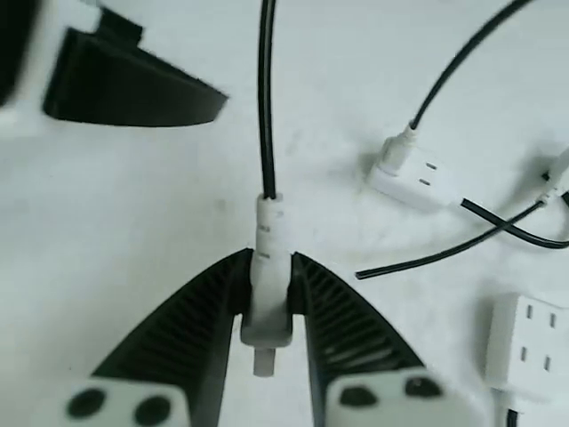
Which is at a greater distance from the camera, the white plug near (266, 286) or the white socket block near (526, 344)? the white socket block
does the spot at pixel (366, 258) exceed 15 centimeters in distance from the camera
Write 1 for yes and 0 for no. 1
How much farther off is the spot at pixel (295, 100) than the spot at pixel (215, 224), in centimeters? Roughly 4.2 centimeters farther from the camera.
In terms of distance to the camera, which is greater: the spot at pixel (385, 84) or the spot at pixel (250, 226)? The spot at pixel (385, 84) sits farther back.
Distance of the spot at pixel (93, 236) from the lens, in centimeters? I'd say 24.6 centimeters.
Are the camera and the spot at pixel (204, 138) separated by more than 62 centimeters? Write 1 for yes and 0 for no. 0
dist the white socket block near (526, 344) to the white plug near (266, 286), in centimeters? Close to 16.9 centimeters.
